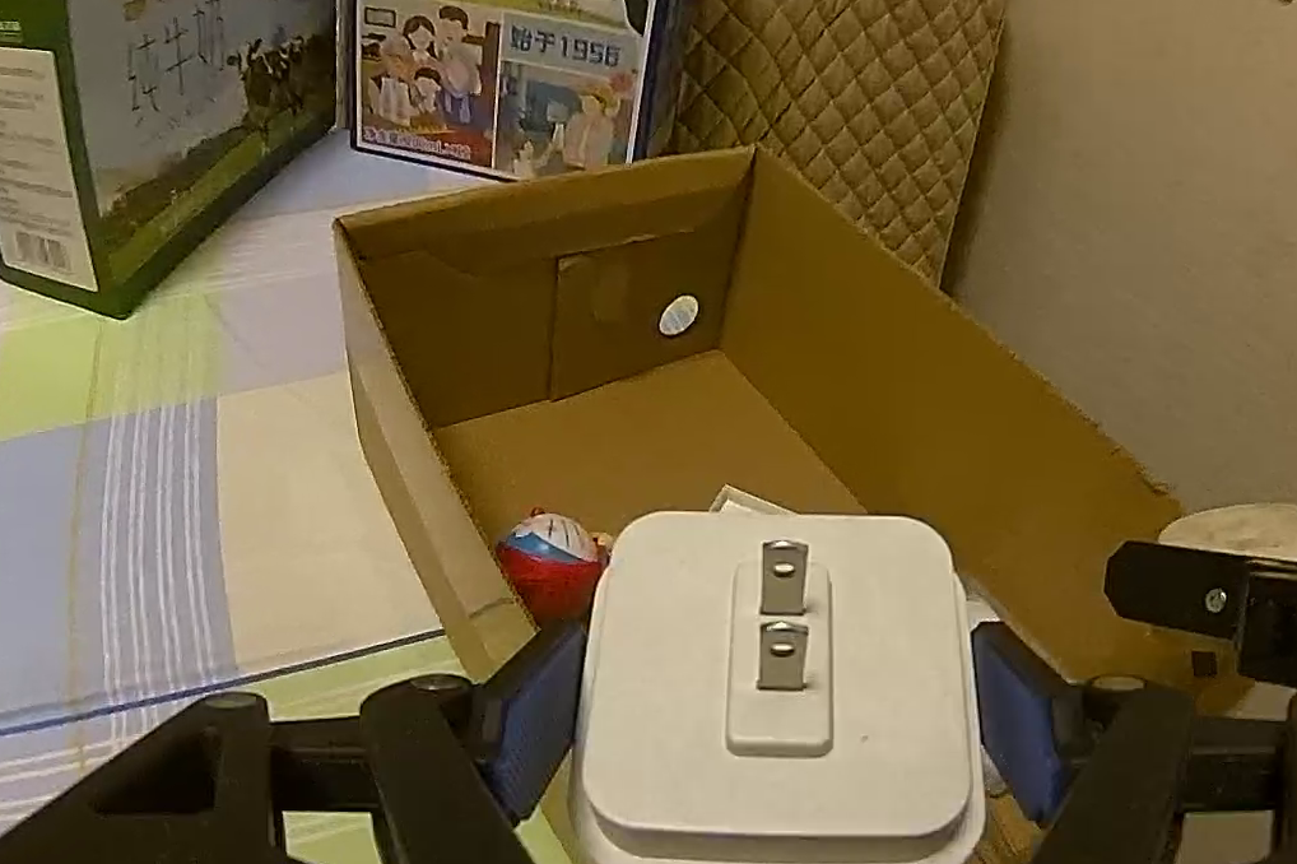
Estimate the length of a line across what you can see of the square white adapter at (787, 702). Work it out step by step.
Actual size ≈ 5.3 cm
Opposite edges: (581, 702), (975, 702)
Size in pixels = 975 - 581 = 394 px
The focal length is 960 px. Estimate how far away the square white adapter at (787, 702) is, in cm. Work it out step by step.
Depth = focal length × actual size / size in pixels = 960 × 5.3 / 394 = 12.9 cm
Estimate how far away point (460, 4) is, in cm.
55.4
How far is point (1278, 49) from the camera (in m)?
0.679
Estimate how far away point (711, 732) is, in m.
0.119
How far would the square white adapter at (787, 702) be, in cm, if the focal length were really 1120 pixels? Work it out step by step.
Depth = focal length × actual size / size in pixels = 1120 × 5.3 / 394 = 15.1 cm
